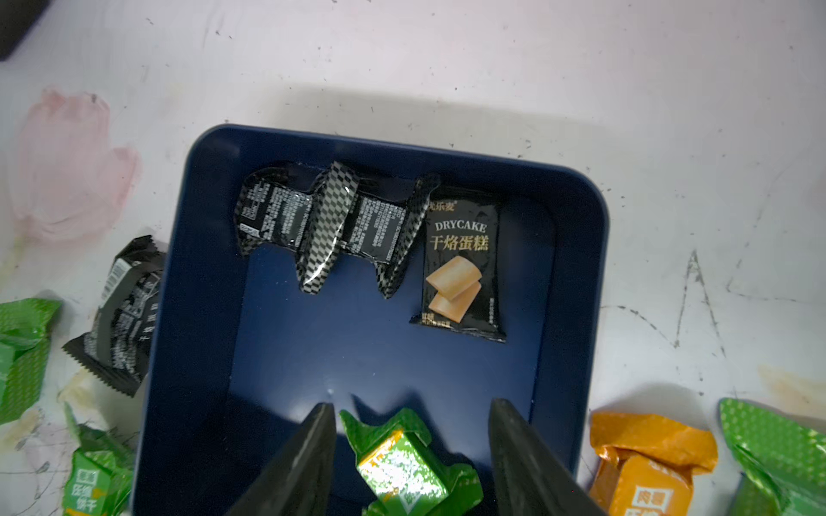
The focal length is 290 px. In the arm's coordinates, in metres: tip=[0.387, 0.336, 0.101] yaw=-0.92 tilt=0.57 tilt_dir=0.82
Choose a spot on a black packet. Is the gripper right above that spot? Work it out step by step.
Black packet: pixel (460, 293)
Where the gripper would land: (424, 358)
Offset right in the image ≈ 0.021 m
Offset up in the image ≈ 0.037 m
Image right, in the arm's axes = (cos(yaw), sin(yaw)) = (cos(-0.92), sin(-0.92)) = (0.606, -0.796)
Image up, in the arm's axes = (-sin(yaw), cos(yaw)) = (0.796, 0.606)
Move = offset right × image right + offset up × image up = 0.021 × (0.606, -0.796) + 0.037 × (0.796, 0.606) = (0.042, 0.006) m
Target = tip + move = (0.387, 0.336) + (0.042, 0.006) = (0.429, 0.342) m
Distance to move = √(0.042² + 0.006²) = 0.042 m
Lined up (within 0.02 m)? 0.042 ≥ 0.02, so no
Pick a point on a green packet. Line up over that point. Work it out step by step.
Green packet: pixel (417, 486)
Where the gripper would land: (424, 358)
Offset right in the image ≈ -0.002 m
Offset up in the image ≈ -0.056 m
Image right, in the arm's axes = (cos(yaw), sin(yaw)) = (cos(-0.92), sin(-0.92)) = (0.606, -0.796)
Image up, in the arm's axes = (-sin(yaw), cos(yaw)) = (0.796, 0.606)
Move = offset right × image right + offset up × image up = -0.002 × (0.606, -0.796) + (-0.056) × (0.796, 0.606) = (-0.046, -0.032) m
Target = tip + move = (0.387, 0.336) + (-0.046, -0.032) = (0.341, 0.304) m
Distance to move = √((-0.046)² + (-0.032)²) = 0.056 m
Lined up before the move (within 0.02 m)? 0.056 ≥ 0.02, so no
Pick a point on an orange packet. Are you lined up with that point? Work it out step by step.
Orange packet: pixel (655, 452)
Where the gripper would land: (424, 358)
Offset right in the image ≈ 0.116 m
Offset up in the image ≈ -0.036 m
Image right, in the arm's axes = (cos(yaw), sin(yaw)) = (cos(-0.92), sin(-0.92)) = (0.606, -0.796)
Image up, in the arm's axes = (-sin(yaw), cos(yaw)) = (0.796, 0.606)
Move = offset right × image right + offset up × image up = 0.116 × (0.606, -0.796) + (-0.036) × (0.796, 0.606) = (0.042, -0.114) m
Target = tip + move = (0.387, 0.336) + (0.042, -0.114) = (0.429, 0.222) m
Distance to move = √(0.042² + (-0.114)²) = 0.121 m
Lined up (within 0.02 m)? 0.121 ≥ 0.02, so no
